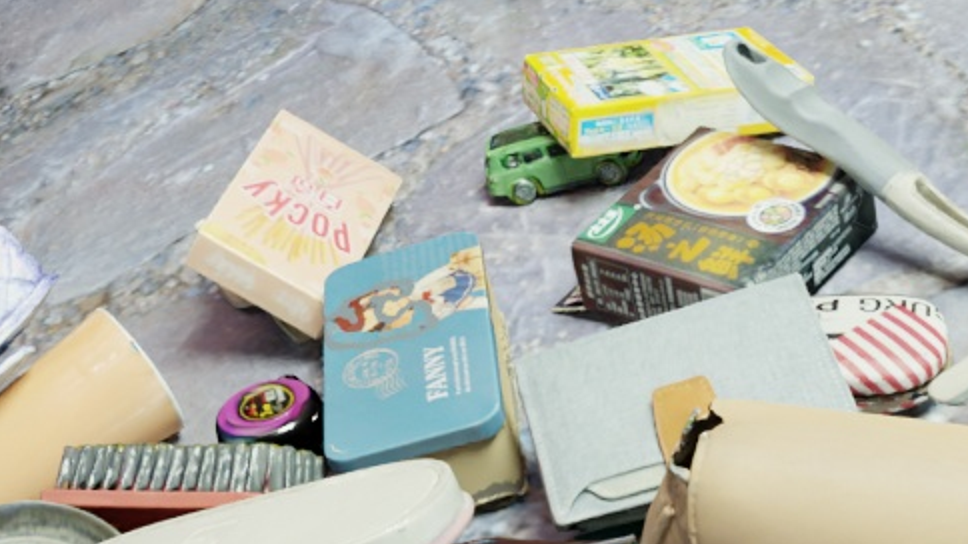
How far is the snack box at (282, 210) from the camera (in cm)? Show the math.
Edge pixels: (338, 140), (245, 304)
Actual span ≈ 10.5 cm
Apparent span = sqrt((338 - 245)^2 + (304 - 140)^2) = 189 px
Focal length ≈ 1840 px
Distance = focal length * actual span / apparent span = 1840 * 10.5 / 189 = 102.2 cm
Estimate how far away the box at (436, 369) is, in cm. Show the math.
Edge pixels: (474, 234), (474, 500)
Actual span ≈ 12.9 cm
Apparent span = 500 - 234 = 266 px
Distance = focal length * actual span / apparent span = 1840 * 12.9 / 266 = 89.2 cm
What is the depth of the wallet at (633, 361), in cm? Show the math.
Edge pixels: (535, 458), (840, 369)
Actual span ≈ 13.4 cm
Apparent span = sqrt((840 - 535)^2 + (458 - 369)^2) = 318 px
Distance = focal length * actual span / apparent span = 1840 * 13.4 / 318 = 77.5 cm
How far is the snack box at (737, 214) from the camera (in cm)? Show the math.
Edge pixels: (572, 254), (875, 202)
Actual span ≈ 15.4 cm
Apparent span = sqrt((875 - 572)^2 + (254 - 202)^2) = 307 px
Distance = focal length * actual span / apparent span = 1840 * 15.4 / 307 = 92.3 cm
